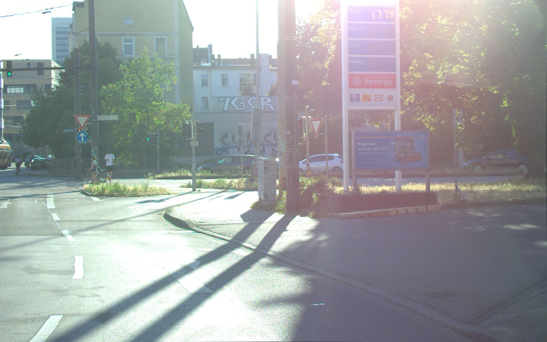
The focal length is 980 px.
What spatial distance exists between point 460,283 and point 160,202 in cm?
2322

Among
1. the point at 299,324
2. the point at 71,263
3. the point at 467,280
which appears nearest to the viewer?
the point at 299,324

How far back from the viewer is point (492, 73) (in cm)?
3380

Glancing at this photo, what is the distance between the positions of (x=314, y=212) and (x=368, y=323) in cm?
1455

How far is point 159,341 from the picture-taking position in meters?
8.31

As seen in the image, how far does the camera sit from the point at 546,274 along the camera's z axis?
471 inches

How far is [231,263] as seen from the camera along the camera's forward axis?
15060 millimetres

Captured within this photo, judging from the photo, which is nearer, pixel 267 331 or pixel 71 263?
pixel 267 331

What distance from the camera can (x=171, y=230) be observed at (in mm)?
22333

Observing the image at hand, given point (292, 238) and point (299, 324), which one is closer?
point (299, 324)

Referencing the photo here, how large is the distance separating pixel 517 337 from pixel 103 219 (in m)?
18.9

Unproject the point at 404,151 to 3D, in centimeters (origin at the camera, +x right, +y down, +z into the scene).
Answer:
(310, -37, 2285)

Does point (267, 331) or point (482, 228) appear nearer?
point (267, 331)

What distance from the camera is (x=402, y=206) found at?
22639mm

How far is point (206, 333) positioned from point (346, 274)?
5072 millimetres

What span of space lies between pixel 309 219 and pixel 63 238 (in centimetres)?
573

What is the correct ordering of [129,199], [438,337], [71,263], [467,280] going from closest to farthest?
[438,337]
[467,280]
[71,263]
[129,199]

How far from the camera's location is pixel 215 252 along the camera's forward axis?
16894 millimetres

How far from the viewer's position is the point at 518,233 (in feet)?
55.5

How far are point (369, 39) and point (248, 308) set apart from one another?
20.2 meters

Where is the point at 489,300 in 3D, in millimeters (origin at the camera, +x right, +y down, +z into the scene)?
(2327, 1411, 10428)

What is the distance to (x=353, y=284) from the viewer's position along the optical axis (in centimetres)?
1239

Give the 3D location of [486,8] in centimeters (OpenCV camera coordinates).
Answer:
(862, -635, 3911)
